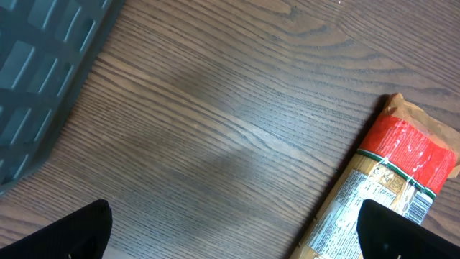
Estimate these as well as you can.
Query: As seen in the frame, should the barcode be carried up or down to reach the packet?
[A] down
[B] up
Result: B
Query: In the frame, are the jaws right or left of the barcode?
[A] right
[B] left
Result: B
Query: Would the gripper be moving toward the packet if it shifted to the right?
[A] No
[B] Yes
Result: B
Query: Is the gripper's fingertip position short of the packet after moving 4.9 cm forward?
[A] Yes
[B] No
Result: A
